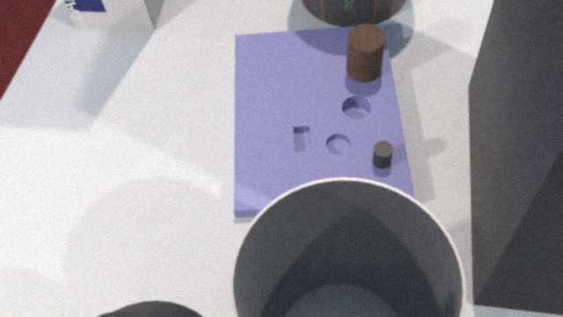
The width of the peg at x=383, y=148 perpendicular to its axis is 1.2 cm.
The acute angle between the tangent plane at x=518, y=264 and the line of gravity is 0°.
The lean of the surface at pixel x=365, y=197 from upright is 1°.
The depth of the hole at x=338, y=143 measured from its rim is 0.4 cm.
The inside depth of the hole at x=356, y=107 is 0.8 cm.
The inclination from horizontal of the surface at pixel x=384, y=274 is 78°.
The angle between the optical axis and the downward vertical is 33°.
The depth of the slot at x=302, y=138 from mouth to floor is 0.5 cm.
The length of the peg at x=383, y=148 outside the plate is 1.4 cm.
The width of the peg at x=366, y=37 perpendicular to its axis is 2.5 cm.
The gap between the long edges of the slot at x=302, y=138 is 1.1 cm.
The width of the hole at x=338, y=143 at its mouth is 1.6 cm.
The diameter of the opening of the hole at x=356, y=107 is 2.0 cm.
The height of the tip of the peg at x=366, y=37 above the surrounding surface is 3.1 cm.
